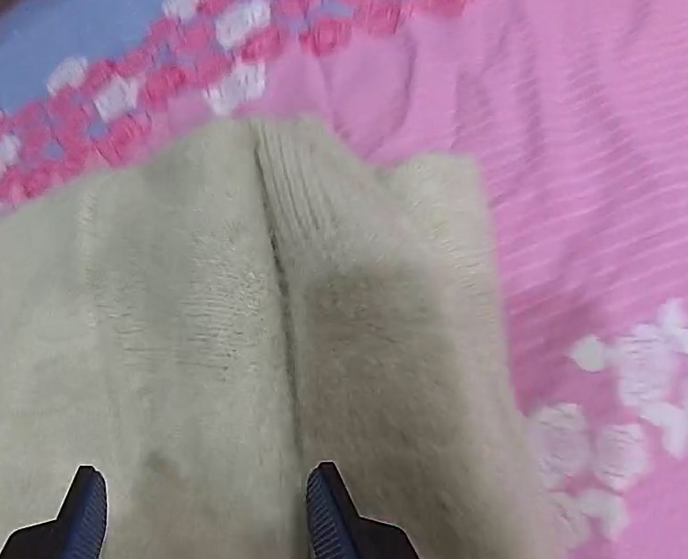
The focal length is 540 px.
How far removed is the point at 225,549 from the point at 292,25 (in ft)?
0.849

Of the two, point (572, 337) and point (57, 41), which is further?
point (57, 41)

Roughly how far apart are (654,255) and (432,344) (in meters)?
0.101

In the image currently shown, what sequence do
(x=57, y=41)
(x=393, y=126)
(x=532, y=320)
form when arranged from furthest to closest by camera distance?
1. (x=57, y=41)
2. (x=393, y=126)
3. (x=532, y=320)

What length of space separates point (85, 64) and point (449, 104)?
0.259m

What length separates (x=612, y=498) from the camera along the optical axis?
149 millimetres

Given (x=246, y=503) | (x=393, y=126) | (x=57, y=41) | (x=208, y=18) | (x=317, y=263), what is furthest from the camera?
(x=57, y=41)

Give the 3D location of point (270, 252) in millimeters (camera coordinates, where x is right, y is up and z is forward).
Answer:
(-22, 8, 162)

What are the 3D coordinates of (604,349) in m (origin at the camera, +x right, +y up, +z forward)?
(0.089, -0.020, 0.167)

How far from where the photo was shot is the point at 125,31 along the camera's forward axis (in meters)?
0.334

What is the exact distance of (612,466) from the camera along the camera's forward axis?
15.3 centimetres

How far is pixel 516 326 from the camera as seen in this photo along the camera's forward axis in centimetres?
18.0

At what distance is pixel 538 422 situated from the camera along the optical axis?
16.5cm

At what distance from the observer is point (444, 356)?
0.137 m

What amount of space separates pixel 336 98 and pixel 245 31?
0.286ft

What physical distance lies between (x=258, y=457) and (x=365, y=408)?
31 mm

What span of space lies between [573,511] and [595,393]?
0.038 meters

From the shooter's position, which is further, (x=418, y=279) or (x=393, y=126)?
(x=393, y=126)

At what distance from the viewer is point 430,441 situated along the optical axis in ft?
0.412

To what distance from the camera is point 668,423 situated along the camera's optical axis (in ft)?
0.498

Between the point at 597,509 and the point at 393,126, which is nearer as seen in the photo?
the point at 597,509

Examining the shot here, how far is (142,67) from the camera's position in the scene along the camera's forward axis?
30.8 centimetres

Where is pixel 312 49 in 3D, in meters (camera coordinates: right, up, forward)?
(-0.011, 0.118, 0.266)
